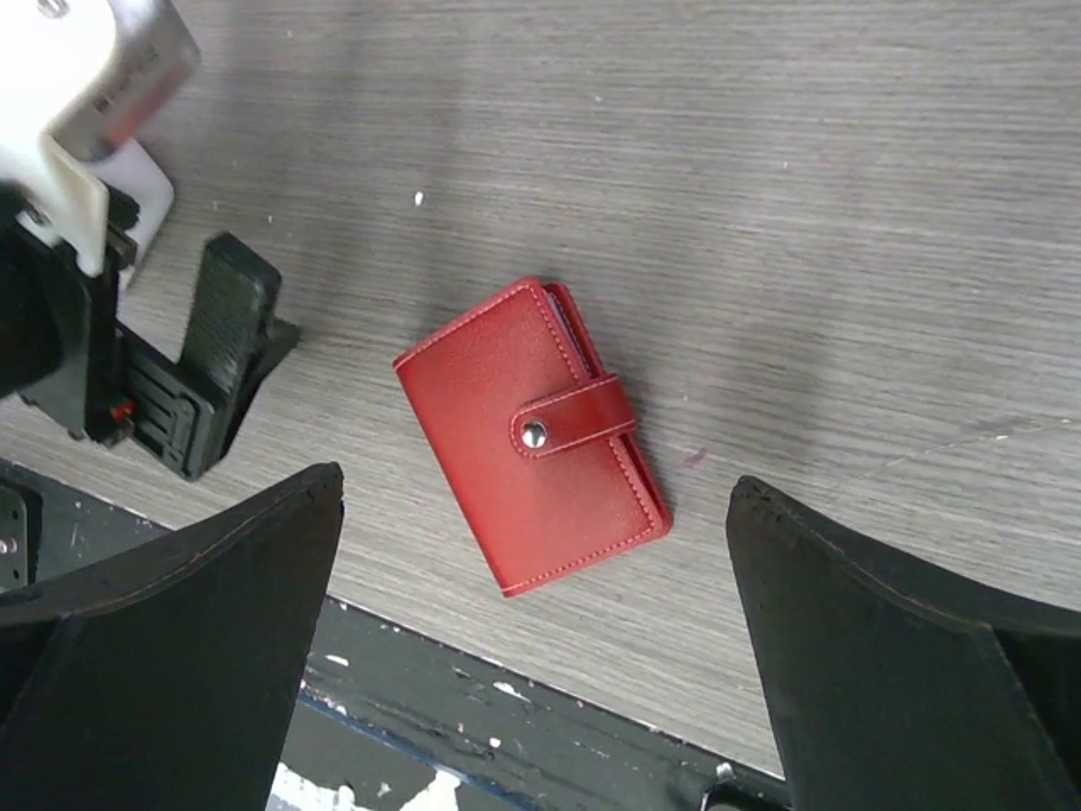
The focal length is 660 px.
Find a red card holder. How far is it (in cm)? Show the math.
Position in the image: (527, 423)
Edges: (475, 310), (595, 561)
Span in the image = sqrt((595 - 475)**2 + (561 - 310)**2) = 278 px
Actual span ~ 10.1 cm
Distance = focal length * actual span / span in the image = 660 * 10.1 / 278 = 24.0 cm
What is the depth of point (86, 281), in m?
0.18
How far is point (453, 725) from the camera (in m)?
0.30
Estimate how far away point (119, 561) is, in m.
0.09
